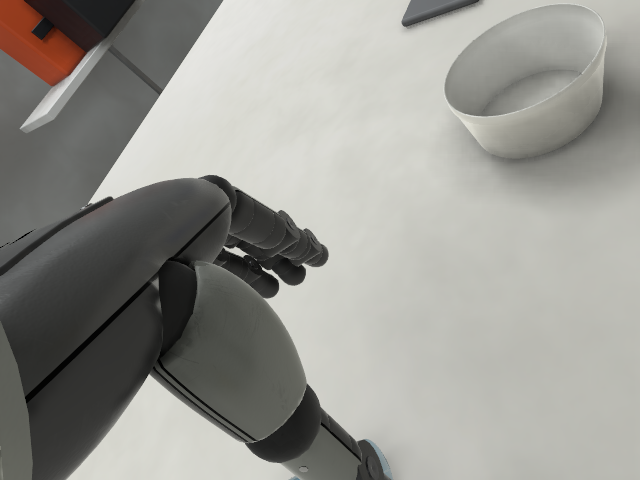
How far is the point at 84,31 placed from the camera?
1.911m

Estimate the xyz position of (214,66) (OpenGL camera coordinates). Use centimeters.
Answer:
(-21.5, 35.3, -83.2)

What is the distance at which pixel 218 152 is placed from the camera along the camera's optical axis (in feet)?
1.987

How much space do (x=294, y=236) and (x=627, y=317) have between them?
0.179 metres

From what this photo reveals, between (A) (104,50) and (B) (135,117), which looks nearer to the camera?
(A) (104,50)

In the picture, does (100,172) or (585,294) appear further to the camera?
(100,172)

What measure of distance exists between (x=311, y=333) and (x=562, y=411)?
17.6 cm

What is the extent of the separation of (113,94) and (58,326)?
363.5 cm

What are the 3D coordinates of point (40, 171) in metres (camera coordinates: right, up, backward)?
(-1.937, 0.475, -2.829)

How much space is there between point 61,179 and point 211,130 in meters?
2.822

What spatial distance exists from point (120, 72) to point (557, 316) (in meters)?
3.642

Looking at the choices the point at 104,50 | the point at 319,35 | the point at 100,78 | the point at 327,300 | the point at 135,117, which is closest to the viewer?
the point at 327,300

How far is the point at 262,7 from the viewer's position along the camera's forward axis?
0.841m

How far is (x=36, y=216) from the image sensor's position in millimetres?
2828

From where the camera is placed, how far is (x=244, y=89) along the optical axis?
26.41 inches

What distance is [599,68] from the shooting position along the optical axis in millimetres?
243

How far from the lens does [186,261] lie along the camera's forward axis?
84mm

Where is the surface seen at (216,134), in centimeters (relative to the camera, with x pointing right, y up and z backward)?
(-16.3, 16.7, -64.5)

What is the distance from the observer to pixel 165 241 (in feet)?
0.257

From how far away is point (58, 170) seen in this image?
9.536 feet

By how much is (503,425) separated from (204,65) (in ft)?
2.900

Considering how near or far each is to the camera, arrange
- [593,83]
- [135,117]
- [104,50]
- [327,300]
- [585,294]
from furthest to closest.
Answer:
[135,117]
[104,50]
[327,300]
[593,83]
[585,294]

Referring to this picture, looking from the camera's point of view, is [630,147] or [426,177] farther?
[426,177]
